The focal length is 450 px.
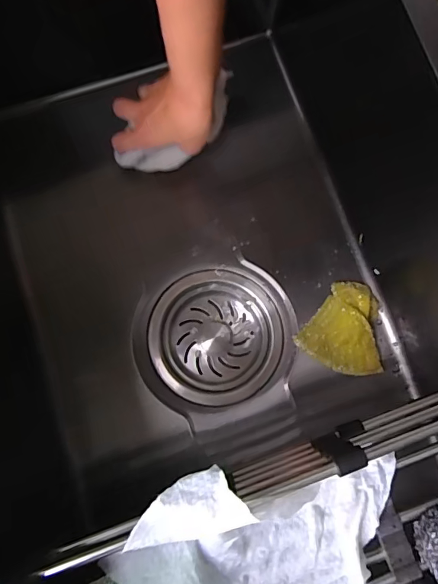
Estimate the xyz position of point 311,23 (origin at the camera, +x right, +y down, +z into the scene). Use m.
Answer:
(0.106, -0.307, 0.512)

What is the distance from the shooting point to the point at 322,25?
0.511 metres

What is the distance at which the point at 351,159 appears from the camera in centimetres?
56.5

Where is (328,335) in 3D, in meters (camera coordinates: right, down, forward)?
(0.112, 0.044, 0.455)

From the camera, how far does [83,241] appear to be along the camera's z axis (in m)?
0.665

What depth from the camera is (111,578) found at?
0.287 m

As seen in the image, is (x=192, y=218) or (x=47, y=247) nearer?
(x=47, y=247)

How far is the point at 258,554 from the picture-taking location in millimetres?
296

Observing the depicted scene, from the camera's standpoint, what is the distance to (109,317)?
0.679 meters

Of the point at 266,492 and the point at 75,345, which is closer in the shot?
the point at 266,492

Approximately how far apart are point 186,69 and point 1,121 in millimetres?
285

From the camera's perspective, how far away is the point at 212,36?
310 millimetres

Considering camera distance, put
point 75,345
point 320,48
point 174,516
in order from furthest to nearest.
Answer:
point 75,345
point 320,48
point 174,516

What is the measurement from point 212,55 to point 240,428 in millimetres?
397

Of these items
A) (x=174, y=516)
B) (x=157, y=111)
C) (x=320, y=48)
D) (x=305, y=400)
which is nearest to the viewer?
(x=174, y=516)

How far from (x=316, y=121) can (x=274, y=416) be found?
37.0cm

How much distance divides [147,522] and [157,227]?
0.510 metres

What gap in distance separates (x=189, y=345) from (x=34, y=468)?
263mm

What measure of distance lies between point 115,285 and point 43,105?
0.275 m

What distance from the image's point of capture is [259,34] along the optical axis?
0.515m

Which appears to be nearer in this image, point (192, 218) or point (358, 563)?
point (358, 563)

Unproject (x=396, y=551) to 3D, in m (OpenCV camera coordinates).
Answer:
(0.119, 0.174, 0.299)

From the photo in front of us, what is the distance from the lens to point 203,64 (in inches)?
12.86
